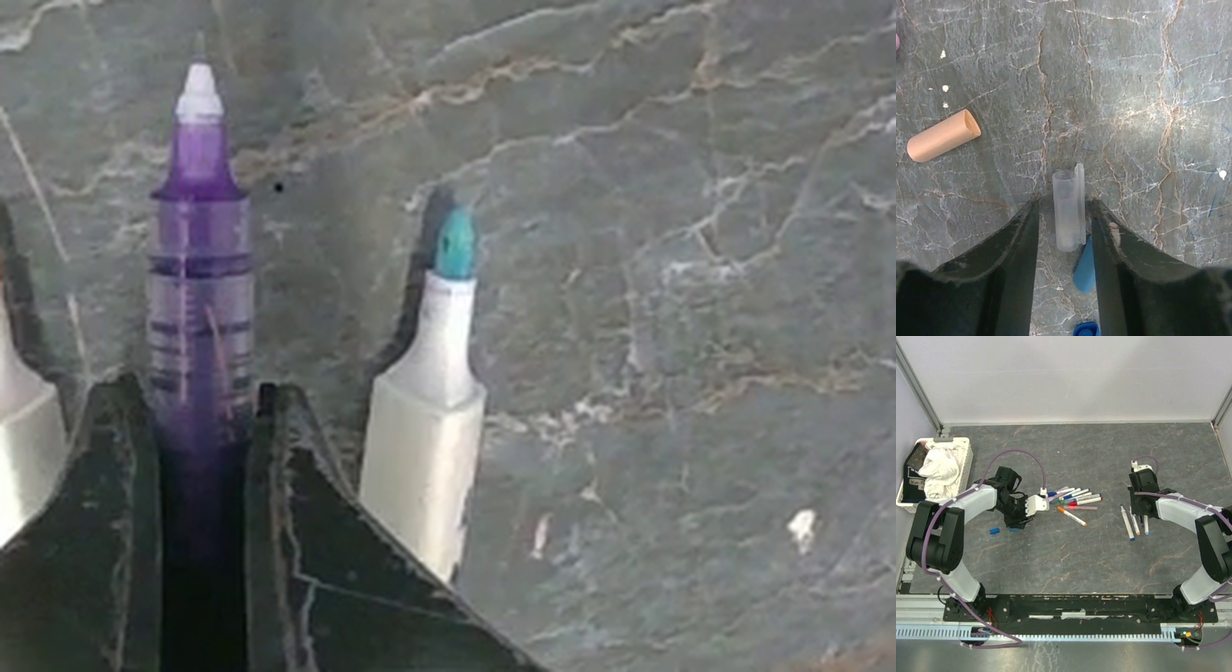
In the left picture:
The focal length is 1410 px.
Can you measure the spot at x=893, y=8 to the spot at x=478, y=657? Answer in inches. 4.2
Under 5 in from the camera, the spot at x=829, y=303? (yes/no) no
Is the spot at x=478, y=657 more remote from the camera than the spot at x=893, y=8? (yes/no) no
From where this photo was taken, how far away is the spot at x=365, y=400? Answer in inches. 6.4
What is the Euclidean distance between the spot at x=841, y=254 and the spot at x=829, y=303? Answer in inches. 0.2
